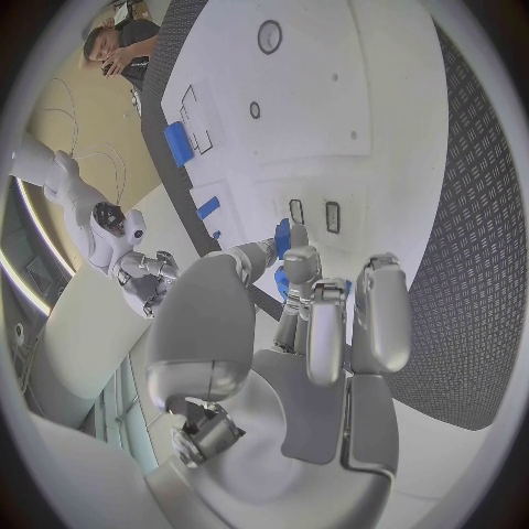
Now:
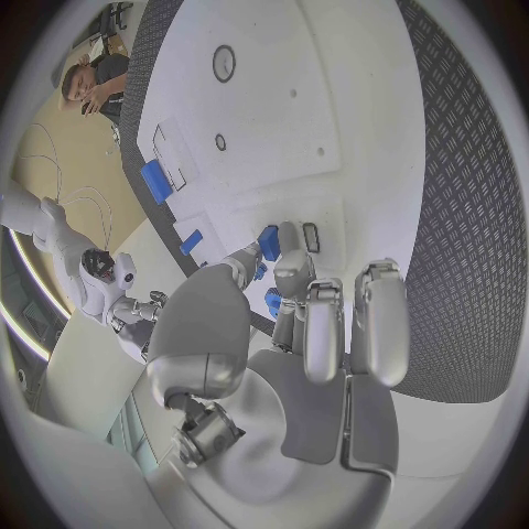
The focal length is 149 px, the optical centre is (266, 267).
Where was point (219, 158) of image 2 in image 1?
[251, 125]
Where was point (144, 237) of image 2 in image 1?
[157, 201]
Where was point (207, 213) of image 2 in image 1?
[229, 180]
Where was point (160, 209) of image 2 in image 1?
[177, 174]
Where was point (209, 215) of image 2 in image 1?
[231, 183]
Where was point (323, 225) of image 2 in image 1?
[346, 206]
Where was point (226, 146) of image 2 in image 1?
[260, 114]
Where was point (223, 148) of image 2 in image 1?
[256, 116]
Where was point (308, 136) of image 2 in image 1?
[343, 119]
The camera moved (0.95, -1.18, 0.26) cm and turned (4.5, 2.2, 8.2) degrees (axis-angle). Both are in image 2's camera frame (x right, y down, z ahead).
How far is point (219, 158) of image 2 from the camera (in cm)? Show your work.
In image 1: (251, 125)
Lens distortion: too large to triangulate
Depth ≈ 11.4 cm
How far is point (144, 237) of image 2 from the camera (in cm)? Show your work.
In image 1: (157, 201)
Lens distortion: too large to triangulate
Depth ≈ 111.8 cm
